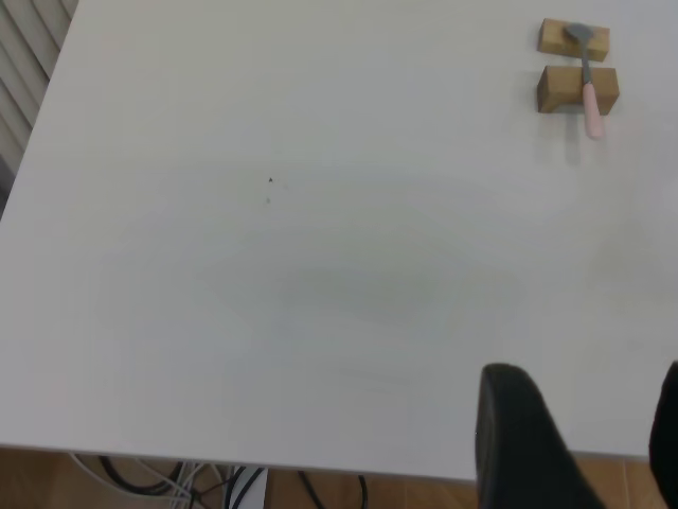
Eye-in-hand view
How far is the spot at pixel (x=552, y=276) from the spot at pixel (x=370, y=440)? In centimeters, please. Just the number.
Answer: 19.4
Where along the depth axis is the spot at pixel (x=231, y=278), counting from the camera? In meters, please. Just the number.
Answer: 0.516
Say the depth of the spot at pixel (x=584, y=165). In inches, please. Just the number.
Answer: 22.1
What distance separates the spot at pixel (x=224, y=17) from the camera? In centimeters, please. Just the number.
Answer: 64.0
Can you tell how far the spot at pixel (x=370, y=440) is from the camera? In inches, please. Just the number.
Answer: 18.2
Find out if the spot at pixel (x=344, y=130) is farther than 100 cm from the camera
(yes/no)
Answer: No
